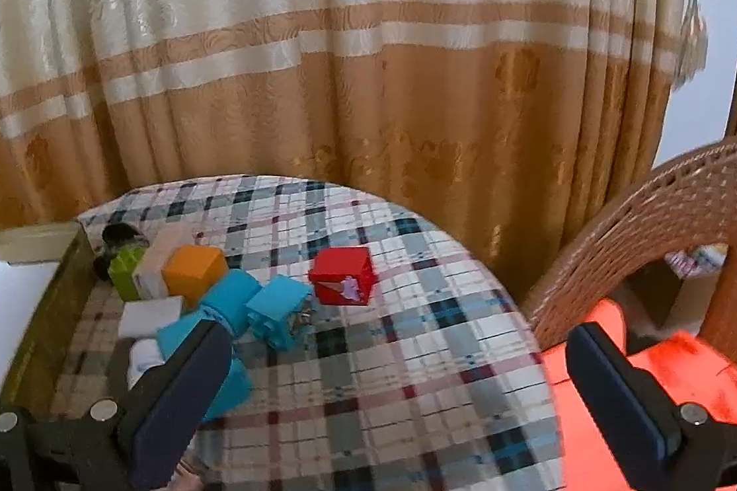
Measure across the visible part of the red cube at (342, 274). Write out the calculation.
Actual size ≈ 4.3 cm
Opposite edges: (342, 247), (342, 304)
Size in pixels = 304 - 247 = 57 px
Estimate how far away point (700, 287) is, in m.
0.62
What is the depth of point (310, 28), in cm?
49.0
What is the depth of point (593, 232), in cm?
34.5
